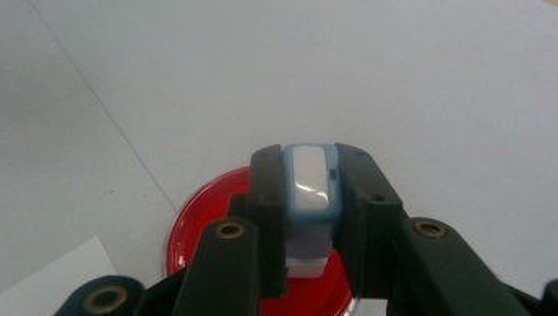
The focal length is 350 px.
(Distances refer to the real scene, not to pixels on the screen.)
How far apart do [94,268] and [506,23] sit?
0.29m

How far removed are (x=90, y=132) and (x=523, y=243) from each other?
220 millimetres

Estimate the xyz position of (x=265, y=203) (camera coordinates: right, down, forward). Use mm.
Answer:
(-3, 10, 74)

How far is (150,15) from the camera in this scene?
0.850ft

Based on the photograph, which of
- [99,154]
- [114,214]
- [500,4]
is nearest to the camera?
[114,214]

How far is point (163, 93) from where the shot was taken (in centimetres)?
21.1

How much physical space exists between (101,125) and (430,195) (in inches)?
6.99

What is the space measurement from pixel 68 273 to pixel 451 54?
245 mm

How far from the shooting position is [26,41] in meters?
0.24

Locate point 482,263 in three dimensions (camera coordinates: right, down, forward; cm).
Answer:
(3.5, 1.8, 6.1)

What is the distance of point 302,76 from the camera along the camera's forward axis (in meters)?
0.22

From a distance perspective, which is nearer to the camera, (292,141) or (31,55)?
(292,141)

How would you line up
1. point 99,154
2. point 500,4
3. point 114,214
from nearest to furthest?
1. point 114,214
2. point 99,154
3. point 500,4

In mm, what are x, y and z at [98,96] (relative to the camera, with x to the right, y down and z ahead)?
(-109, -37, 210)

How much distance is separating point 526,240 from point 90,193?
201 mm

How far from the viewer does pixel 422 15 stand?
0.25 meters

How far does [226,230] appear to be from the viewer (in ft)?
0.23

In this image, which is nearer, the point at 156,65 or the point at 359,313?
the point at 359,313

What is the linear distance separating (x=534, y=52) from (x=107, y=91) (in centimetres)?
27.0

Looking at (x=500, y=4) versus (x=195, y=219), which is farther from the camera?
(x=500, y=4)

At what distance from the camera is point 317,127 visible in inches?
7.59

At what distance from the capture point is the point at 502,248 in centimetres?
15.1

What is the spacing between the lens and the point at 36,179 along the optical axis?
0.18 metres
